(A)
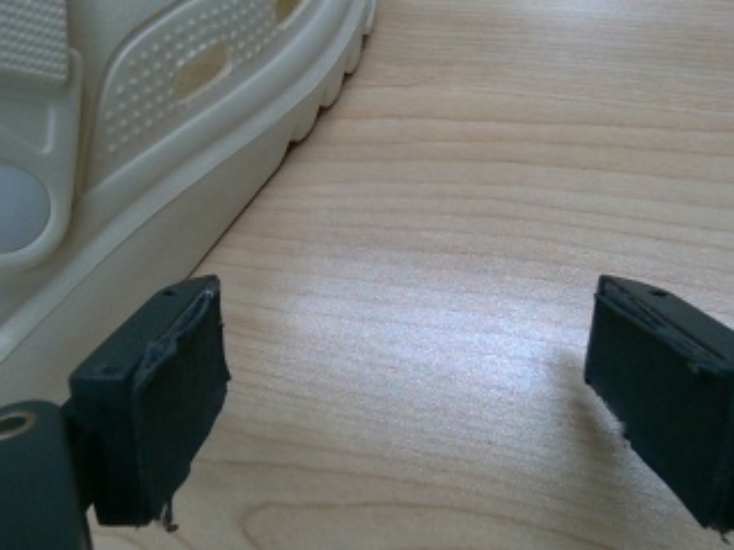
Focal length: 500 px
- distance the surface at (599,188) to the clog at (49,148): 128 millimetres
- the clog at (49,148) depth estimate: 90 millimetres
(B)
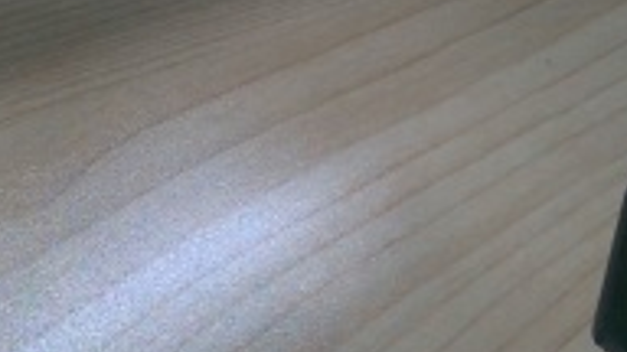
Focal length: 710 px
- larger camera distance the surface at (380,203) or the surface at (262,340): The surface at (380,203)
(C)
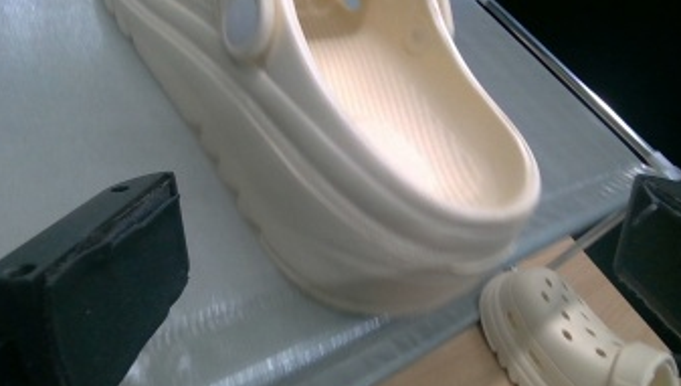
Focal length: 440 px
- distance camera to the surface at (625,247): 82 millimetres
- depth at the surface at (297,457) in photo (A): 116 millimetres
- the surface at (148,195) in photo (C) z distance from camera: 80 millimetres
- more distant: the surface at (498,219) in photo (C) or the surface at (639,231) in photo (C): The surface at (498,219) in photo (C)
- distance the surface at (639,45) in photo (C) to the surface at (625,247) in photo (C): 557 millimetres
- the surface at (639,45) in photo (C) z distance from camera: 505 millimetres
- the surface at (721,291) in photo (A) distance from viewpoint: 117 millimetres
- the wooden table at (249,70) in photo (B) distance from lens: 151 millimetres
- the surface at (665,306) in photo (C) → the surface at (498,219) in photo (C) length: 50 millimetres
